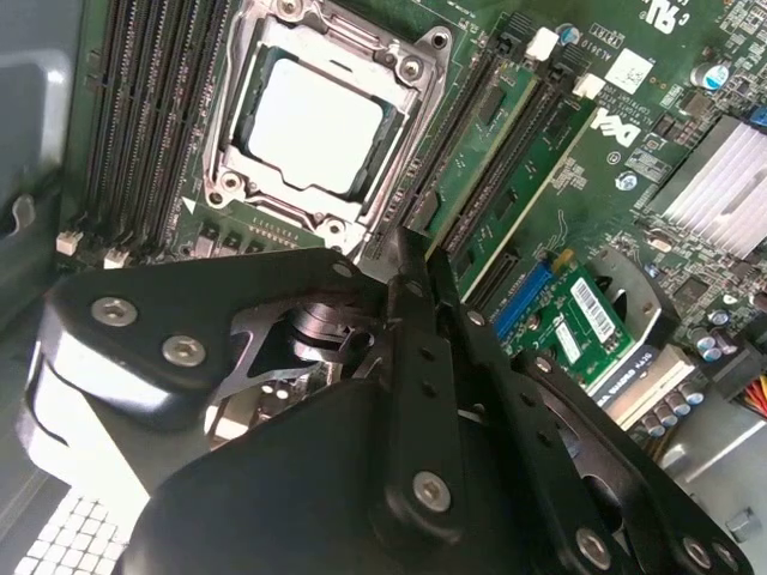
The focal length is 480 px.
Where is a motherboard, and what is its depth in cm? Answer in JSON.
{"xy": [571, 144], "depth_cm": 15.2}
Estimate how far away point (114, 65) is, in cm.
17.4
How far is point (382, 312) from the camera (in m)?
0.12
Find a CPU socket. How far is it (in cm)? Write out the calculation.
Pixel: (328, 102)
Opposite edges: (219, 102), (416, 145)
Apparent span = √((416 − 219)² + (145 − 102)²) = 202 px
Actual span ≈ 7.6 cm
Depth = focal length × actual span ÷ apparent span = 480 × 7.6 ÷ 202 = 18.1 cm
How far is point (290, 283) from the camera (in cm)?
10.3
